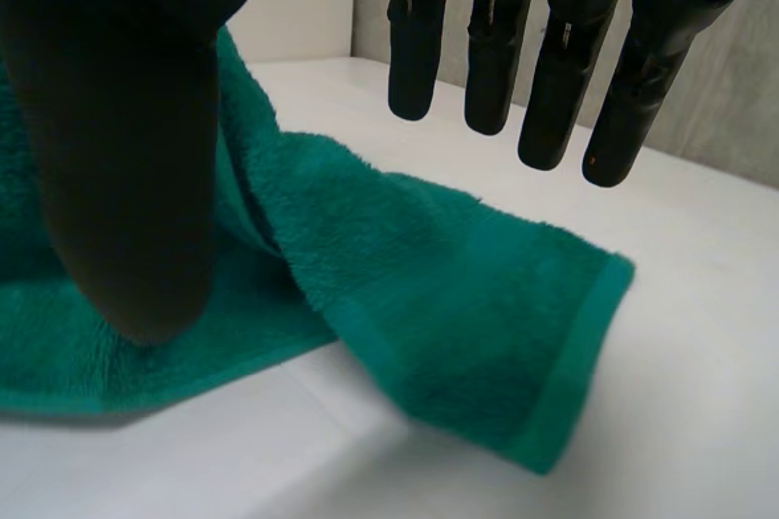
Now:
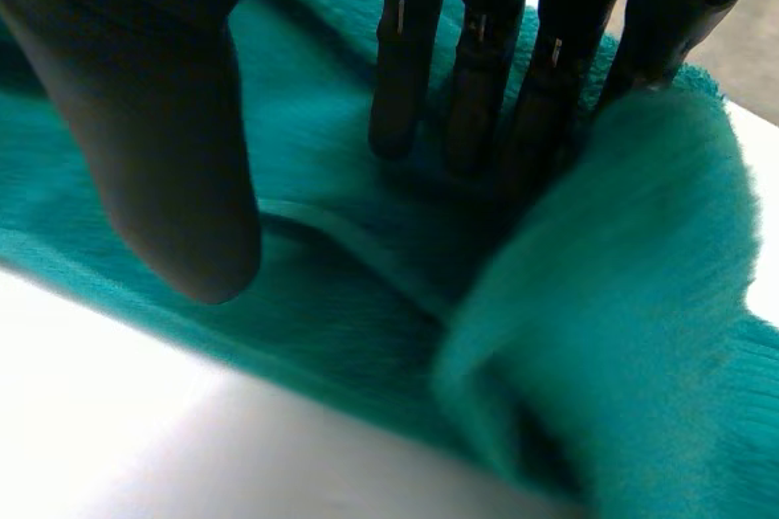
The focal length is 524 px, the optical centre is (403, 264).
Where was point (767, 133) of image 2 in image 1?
out of view
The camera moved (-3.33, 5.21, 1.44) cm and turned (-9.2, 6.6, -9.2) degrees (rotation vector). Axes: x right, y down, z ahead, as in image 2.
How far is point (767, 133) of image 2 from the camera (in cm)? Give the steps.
Match in image 1: out of view, so can't triangulate
Estimated depth ≈ 49.9 cm
